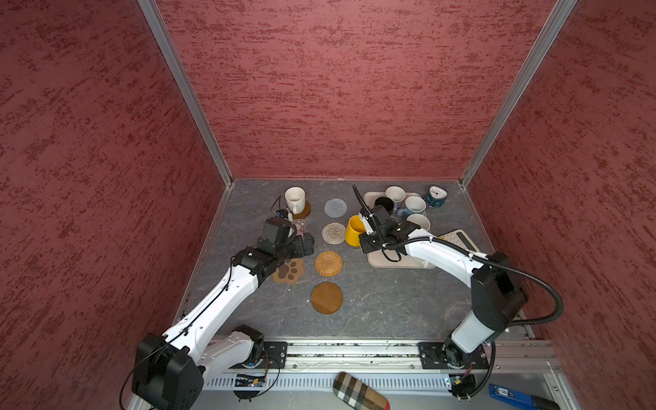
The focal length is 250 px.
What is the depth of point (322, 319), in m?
0.833
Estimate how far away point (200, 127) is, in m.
1.019
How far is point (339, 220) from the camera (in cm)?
109.6
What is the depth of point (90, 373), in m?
0.574
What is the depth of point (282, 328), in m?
0.813
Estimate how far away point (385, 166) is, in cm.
120.3
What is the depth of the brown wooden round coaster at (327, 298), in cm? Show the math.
Endpoints: (327, 282), (327, 314)
Actual span ≈ 10.6 cm
Apparent span = 314 - 282 = 32 px
Distance from the camera = focal length × actual span / apparent span = 250 × 10.6 / 32 = 82.8 cm
